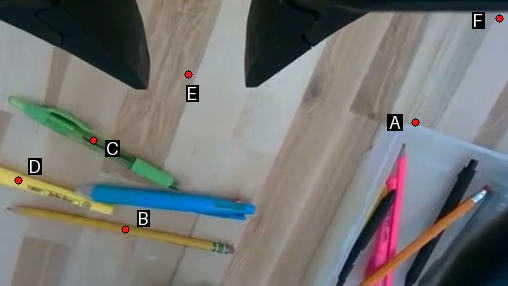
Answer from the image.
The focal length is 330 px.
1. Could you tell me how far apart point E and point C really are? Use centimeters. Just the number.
8.8
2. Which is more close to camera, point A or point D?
point D
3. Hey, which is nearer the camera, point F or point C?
point C
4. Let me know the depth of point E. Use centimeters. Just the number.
24.9
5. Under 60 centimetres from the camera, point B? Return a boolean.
true
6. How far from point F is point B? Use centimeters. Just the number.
36.2
